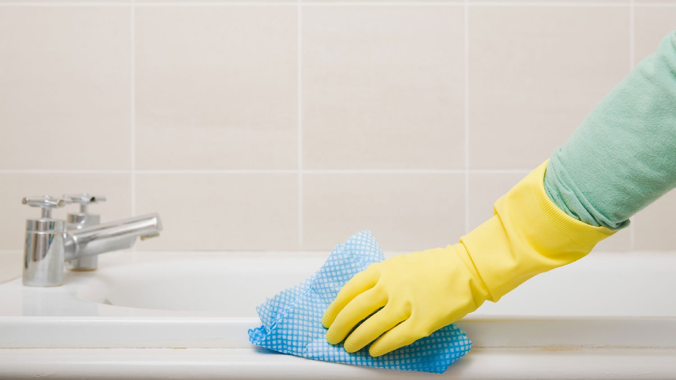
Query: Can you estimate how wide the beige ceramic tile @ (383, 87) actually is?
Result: 8.9 inches
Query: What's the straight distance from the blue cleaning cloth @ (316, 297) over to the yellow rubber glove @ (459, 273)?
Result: 4.6 inches
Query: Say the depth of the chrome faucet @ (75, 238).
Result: 31.5 inches
